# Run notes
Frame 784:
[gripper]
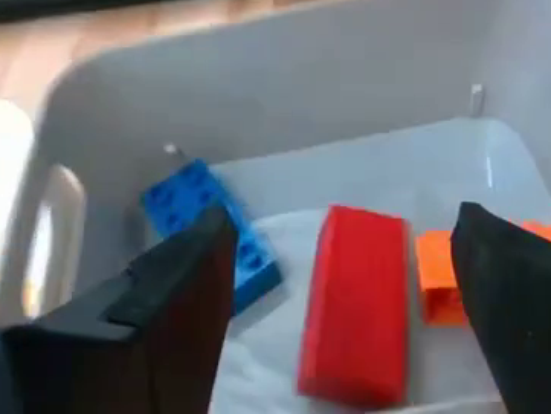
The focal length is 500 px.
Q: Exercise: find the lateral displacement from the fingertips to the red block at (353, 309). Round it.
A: right 1 cm
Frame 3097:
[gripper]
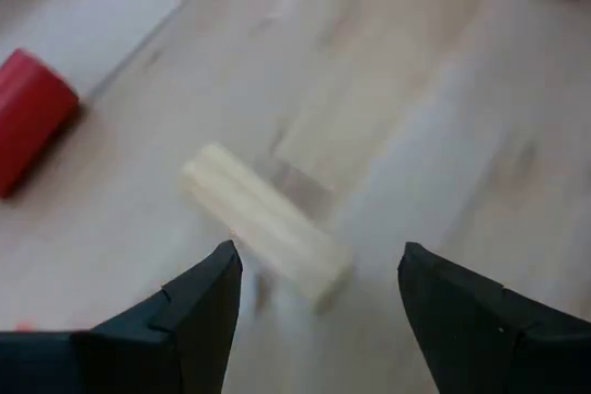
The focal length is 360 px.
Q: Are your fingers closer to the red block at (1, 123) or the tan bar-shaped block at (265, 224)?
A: the tan bar-shaped block
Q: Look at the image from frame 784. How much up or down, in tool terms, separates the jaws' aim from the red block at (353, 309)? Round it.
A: down 5 cm
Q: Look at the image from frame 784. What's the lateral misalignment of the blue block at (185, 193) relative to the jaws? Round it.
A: left 6 cm
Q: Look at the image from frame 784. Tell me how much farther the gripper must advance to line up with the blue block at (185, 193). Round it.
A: 10 cm
